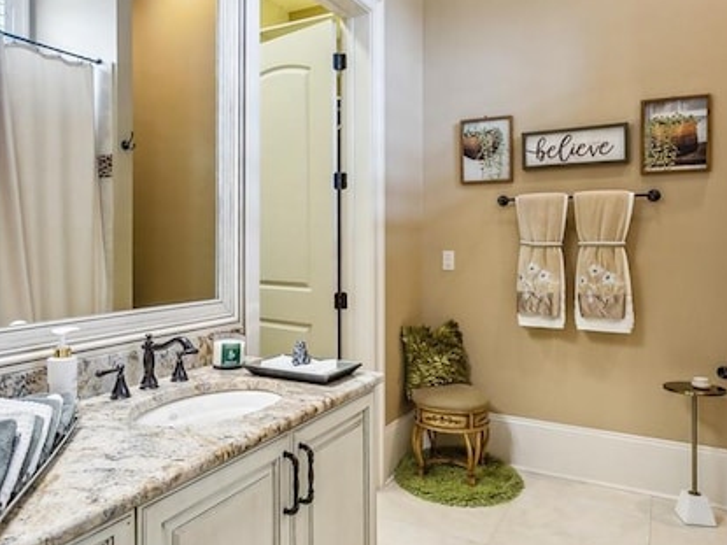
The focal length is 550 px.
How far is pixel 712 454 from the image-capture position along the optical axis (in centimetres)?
269

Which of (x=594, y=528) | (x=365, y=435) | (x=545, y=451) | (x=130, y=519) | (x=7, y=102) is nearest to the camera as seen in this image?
(x=130, y=519)

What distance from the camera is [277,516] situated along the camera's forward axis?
4.08 feet

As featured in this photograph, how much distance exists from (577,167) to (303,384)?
203cm

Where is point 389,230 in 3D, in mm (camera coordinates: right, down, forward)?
(137, -228, 2956)

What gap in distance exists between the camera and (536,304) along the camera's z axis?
2910 mm

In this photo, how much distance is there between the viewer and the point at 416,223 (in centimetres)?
322

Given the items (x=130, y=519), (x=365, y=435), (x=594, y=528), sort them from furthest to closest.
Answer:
(x=594, y=528) → (x=365, y=435) → (x=130, y=519)

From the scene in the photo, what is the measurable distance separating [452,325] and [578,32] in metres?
1.70

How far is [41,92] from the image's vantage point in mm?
1292

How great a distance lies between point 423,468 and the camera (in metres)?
2.95

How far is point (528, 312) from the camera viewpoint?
2.95m

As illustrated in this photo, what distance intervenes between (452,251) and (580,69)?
3.83 ft

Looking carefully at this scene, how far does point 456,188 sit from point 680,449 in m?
1.72

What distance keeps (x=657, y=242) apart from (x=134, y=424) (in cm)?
254

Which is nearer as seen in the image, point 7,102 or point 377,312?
point 7,102

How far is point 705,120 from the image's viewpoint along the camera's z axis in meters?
2.61

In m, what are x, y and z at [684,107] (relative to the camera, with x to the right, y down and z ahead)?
(1.52, -0.78, 2.65)

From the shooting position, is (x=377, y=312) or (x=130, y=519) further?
(x=377, y=312)

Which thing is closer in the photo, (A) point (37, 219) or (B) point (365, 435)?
(A) point (37, 219)

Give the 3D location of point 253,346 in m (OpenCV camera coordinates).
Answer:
(-0.39, 0.26, 1.95)

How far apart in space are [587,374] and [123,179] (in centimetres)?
244

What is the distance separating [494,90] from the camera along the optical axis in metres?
3.05
